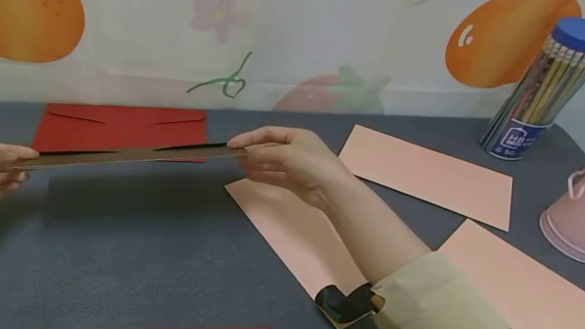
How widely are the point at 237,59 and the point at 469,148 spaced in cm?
35.4

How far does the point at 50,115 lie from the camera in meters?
0.579

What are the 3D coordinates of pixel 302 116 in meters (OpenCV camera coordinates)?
(0.014, -0.077, 0.669)

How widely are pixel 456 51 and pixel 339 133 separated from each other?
0.630 ft

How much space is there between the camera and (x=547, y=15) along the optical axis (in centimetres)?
59.9

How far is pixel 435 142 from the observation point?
0.682 meters

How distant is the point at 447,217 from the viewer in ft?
1.903

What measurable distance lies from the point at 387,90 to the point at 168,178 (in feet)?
1.134

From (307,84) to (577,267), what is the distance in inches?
15.71

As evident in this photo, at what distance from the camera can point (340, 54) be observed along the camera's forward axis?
0.611m

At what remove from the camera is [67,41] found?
527 millimetres

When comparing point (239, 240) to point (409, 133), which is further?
point (409, 133)

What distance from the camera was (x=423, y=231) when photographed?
0.556 meters

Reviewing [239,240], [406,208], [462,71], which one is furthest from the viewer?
[462,71]

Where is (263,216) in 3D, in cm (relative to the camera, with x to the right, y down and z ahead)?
(-3.4, 6.7, 52.4)

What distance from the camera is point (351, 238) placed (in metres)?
0.408

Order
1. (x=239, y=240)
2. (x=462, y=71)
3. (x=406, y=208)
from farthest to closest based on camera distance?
1. (x=462, y=71)
2. (x=406, y=208)
3. (x=239, y=240)

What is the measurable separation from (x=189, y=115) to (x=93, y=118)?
133 mm

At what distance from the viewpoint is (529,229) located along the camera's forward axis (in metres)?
0.588

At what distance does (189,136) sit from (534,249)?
0.446 meters

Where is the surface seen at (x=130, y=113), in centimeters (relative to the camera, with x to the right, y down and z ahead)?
(-22.4, -7.9, 61.0)

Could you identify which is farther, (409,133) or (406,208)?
(409,133)
